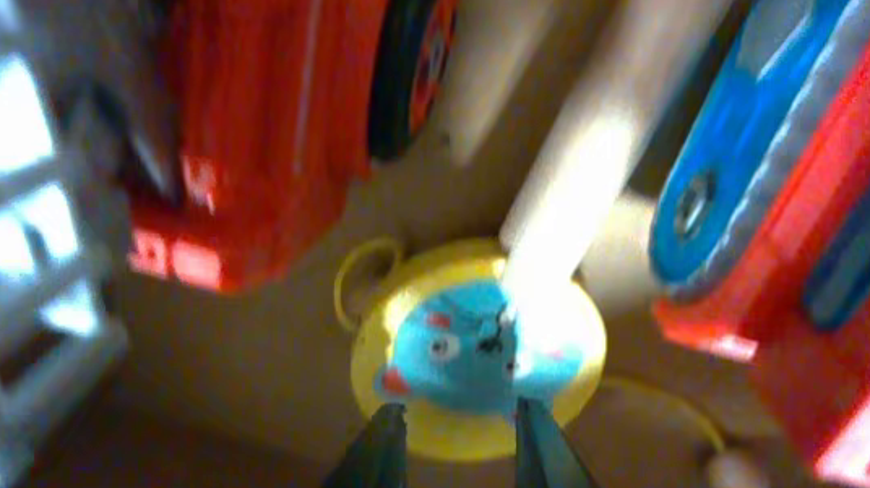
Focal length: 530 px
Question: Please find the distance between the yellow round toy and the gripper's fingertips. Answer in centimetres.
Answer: 1.4 centimeters

